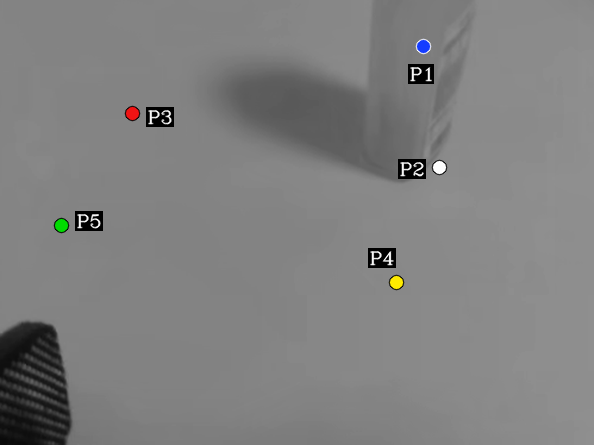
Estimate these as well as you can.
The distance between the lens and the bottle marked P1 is 31.4 centimetres.
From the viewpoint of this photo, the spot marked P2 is 39.7 centimetres away.
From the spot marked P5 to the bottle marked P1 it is 20.4 centimetres.
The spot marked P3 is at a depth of 42.6 centimetres.
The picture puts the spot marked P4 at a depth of 35.3 centimetres.
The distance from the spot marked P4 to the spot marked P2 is 8.0 centimetres.
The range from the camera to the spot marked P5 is 37.8 centimetres.
